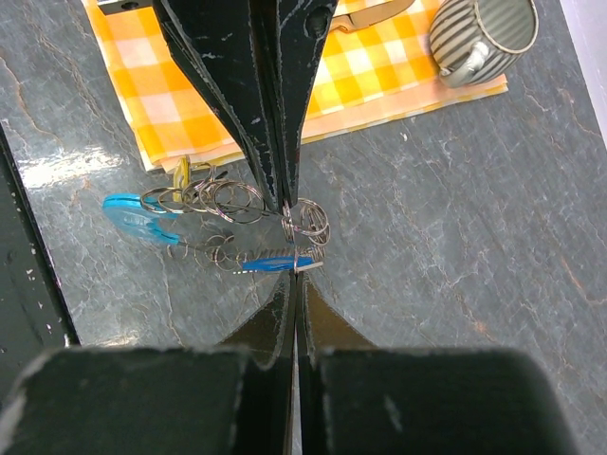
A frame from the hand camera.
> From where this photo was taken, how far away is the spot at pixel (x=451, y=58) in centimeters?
38.9 cm
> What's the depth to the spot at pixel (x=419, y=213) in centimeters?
40.1 cm
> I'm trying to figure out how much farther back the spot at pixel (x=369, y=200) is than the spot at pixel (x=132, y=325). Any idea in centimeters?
9.1 cm
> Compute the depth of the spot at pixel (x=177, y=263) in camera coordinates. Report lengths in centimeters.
30.5 cm
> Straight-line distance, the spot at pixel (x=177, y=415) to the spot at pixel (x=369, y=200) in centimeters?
36.0 cm
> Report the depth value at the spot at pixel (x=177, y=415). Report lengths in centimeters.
3.0 cm
